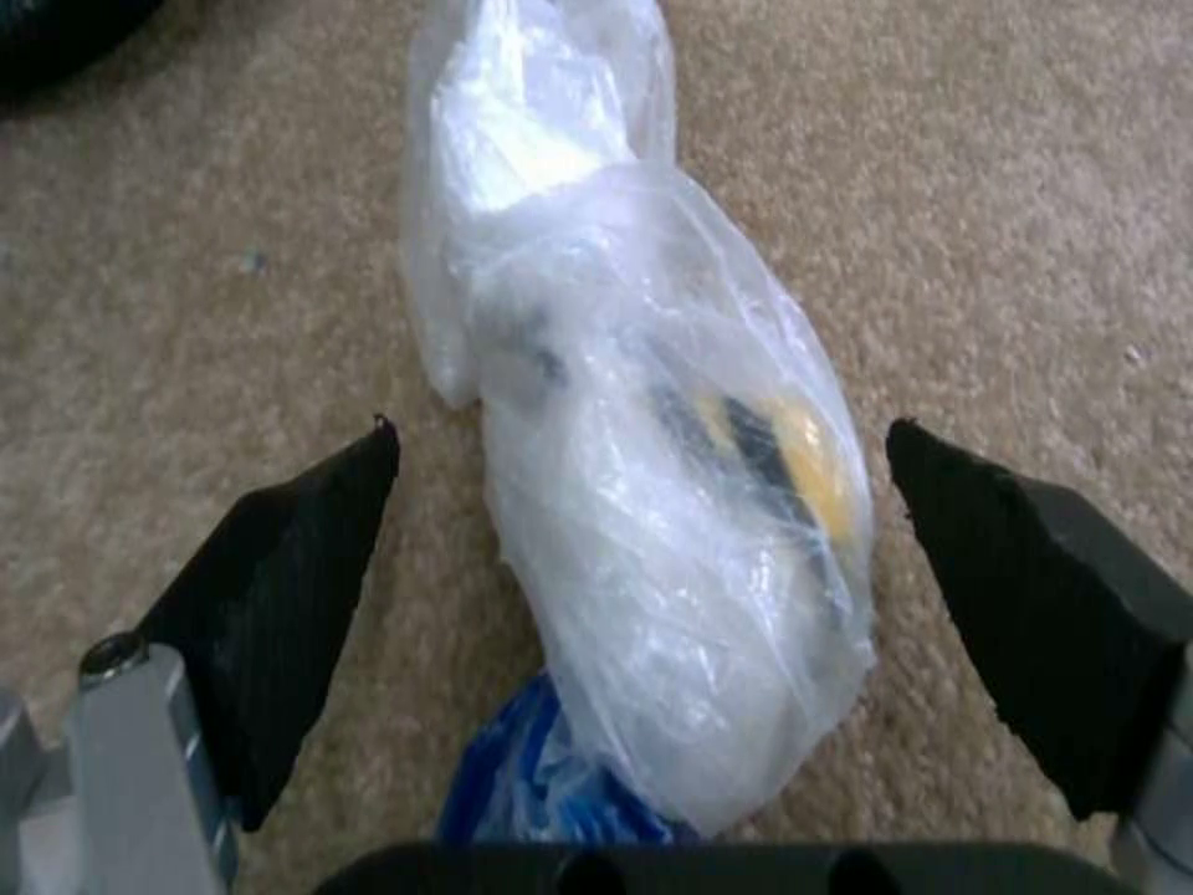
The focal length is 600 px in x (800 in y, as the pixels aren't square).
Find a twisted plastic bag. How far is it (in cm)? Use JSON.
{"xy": [677, 492], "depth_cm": 6.9}
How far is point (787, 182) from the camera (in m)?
0.18
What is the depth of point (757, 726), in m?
0.06
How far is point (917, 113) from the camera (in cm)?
20.2
